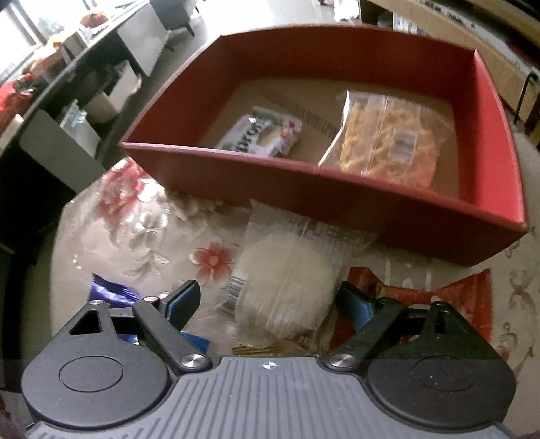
**Question:** How far back from the lens is pixel column 464, row 170?
Options: 0.44 m | 0.15 m | 0.31 m | 0.21 m
**Answer:** 0.15 m

**Question:** I want the one farther from the camera, pixel column 222, row 425 or the red box at column 236, row 176.
Options: pixel column 222, row 425 | the red box at column 236, row 176
**Answer:** the red box at column 236, row 176

**Question:** Find the distance between pixel column 316, row 272 and the camera.
Options: 0.12 m | 0.24 m | 0.05 m
**Answer:** 0.12 m

**Question:** Which is more close to camera, pixel column 207, row 75 or pixel column 455, row 165?
Options: pixel column 207, row 75 | pixel column 455, row 165
**Answer:** pixel column 455, row 165

**Question:** Let me know whether pixel column 388, row 231 is farther from the camera than 0.06 m.
Options: No | Yes
**Answer:** Yes

**Question:** Judge whether pixel column 461, row 154 lies more than 0.069 m away from the camera.
Options: No | Yes
**Answer:** Yes

